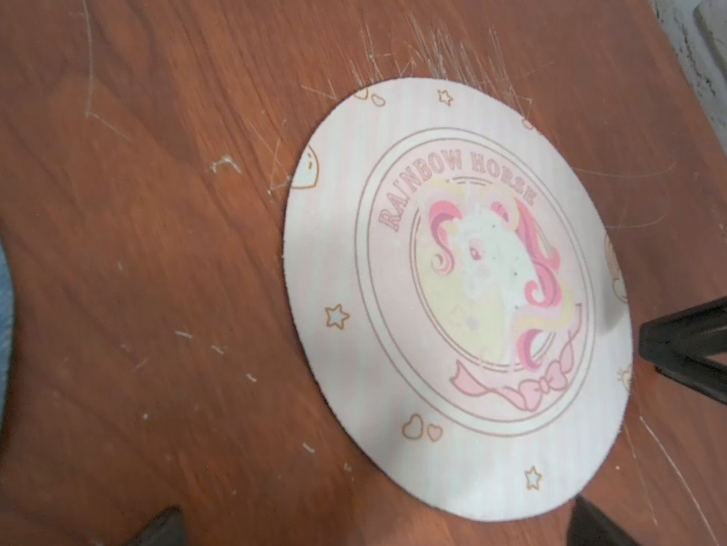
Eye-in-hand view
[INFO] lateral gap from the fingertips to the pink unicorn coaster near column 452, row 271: right by 2.9 centimeters
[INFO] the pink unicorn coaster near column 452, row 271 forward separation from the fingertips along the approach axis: 8.3 centimeters
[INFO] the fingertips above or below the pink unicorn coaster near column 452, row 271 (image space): below
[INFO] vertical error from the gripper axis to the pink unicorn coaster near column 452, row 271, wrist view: up by 2.3 centimeters
